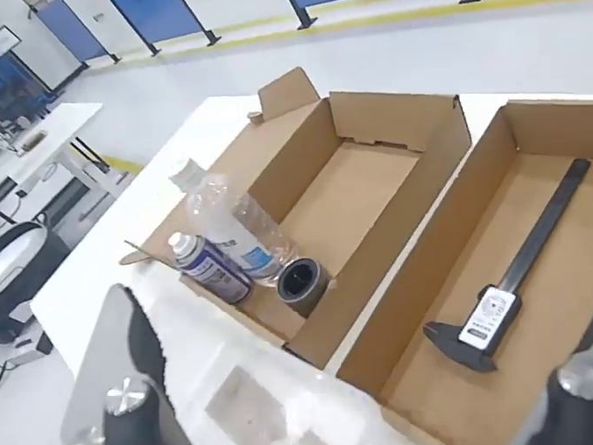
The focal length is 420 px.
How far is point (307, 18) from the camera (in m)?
3.277
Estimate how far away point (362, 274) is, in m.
0.414
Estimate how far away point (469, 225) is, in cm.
41.5
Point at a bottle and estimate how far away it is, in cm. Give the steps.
Location: (232, 221)
Endpoints: (211, 242), (249, 196)
Span in the image = √((249 - 211)² + (242 - 196)²) = 60 px
Actual span ≈ 6.2 cm
Depth = focal length × actual span / span in the image = 420 × 6.2 / 60 = 43.4 cm
